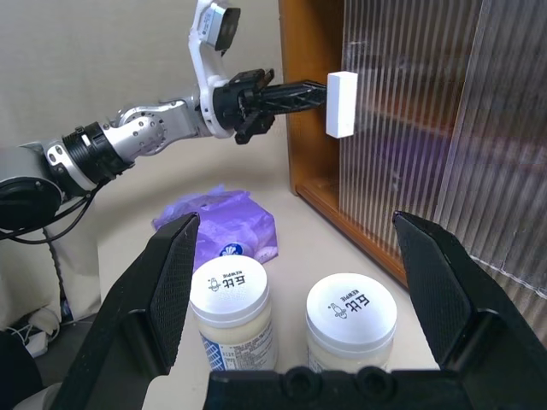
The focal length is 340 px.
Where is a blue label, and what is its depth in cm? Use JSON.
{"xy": [232, 248], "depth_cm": 29.3}
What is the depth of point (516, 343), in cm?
6.2
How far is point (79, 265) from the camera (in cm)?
105.9
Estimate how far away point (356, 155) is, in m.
0.290
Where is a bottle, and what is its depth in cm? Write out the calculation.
Position in the image: (231, 303)
Opposite edges: (197, 320), (270, 309)
Apparent span = √((270 - 197)² + (320 - 309)²) = 74 px
Real span ≈ 4.4 cm
Distance = focal length × real span / apparent span = 340 × 4.4 / 74 = 20.2 cm
